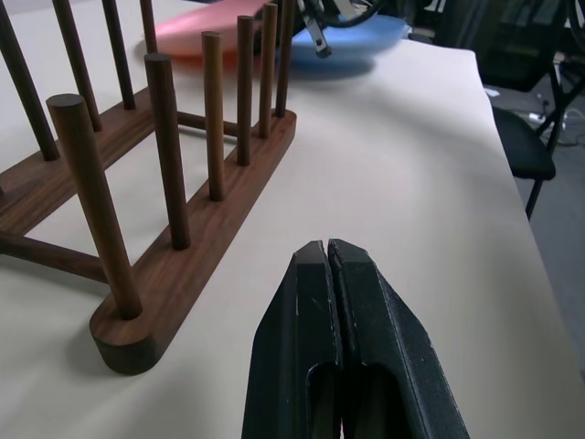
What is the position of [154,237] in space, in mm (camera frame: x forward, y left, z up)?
(193, 74, -8)

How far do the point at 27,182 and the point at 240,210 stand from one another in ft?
0.372

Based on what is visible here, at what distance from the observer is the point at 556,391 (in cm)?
14.9

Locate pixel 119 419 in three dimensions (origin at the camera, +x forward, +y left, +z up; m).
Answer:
(0.123, 0.059, -0.068)

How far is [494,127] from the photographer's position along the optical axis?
1.175 ft

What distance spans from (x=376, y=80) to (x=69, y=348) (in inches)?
16.03

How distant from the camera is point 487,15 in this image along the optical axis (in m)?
1.185

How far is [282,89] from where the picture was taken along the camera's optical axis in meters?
0.267

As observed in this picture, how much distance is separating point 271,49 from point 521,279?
19.5cm

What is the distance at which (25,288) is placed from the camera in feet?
0.520

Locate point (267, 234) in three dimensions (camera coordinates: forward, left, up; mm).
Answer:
(203, 14, -7)

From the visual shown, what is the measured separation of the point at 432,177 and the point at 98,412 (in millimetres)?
248

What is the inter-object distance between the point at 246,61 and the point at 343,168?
0.364ft

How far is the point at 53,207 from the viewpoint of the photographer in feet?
0.643

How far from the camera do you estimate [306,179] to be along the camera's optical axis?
25.0cm

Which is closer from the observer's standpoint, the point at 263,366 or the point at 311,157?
the point at 263,366

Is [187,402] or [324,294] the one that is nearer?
[324,294]

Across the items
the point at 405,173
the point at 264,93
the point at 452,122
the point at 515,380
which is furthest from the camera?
the point at 452,122

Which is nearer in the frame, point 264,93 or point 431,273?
point 431,273

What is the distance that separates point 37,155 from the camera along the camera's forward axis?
0.681 feet

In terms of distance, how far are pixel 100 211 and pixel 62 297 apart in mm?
78

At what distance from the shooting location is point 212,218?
0.182m

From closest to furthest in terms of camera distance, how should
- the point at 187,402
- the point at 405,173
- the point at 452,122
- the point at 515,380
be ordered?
1. the point at 187,402
2. the point at 515,380
3. the point at 405,173
4. the point at 452,122
